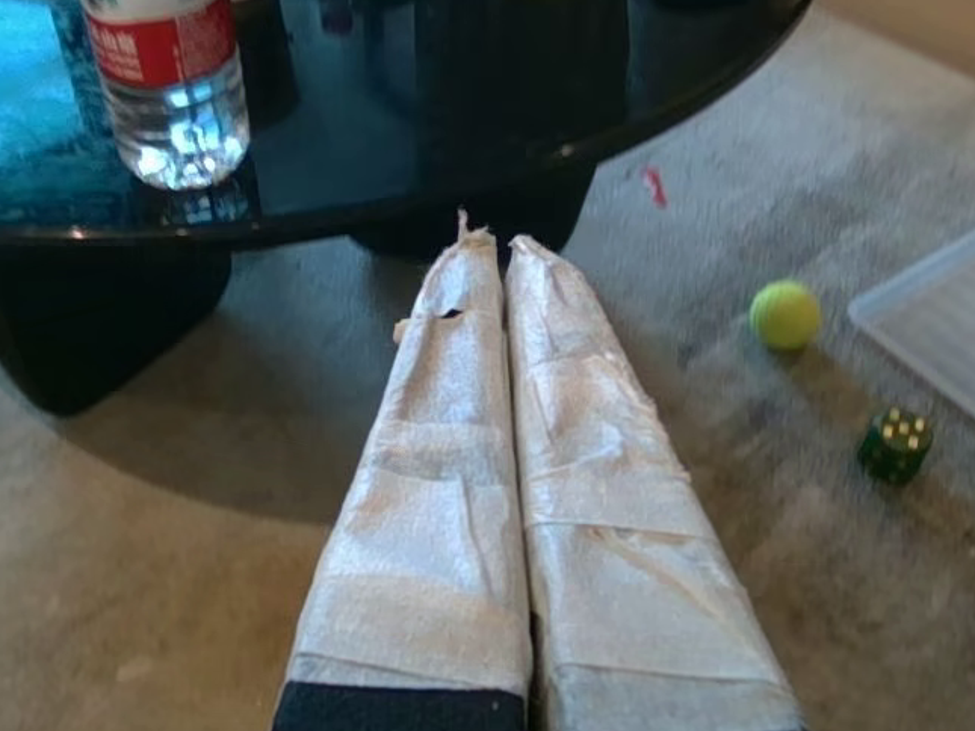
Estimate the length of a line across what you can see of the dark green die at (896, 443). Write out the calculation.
Actual size ≈ 6.7 cm
Endpoints: (880, 480), (910, 413)
Apparent size = √((910 - 880)² + (480 - 413)²) = 73 px
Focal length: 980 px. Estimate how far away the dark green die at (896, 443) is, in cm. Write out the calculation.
Distance from the camera = focal length × actual size / apparent size = 980 × 6.7 / 73 = 89.9 cm
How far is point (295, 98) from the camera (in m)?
0.540
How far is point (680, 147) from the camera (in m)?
1.237
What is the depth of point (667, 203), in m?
1.164
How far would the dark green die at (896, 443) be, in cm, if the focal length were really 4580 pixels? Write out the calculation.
Distance from the camera = focal length × actual size / apparent size = 4580 × 6.7 / 73 = 420.4 cm
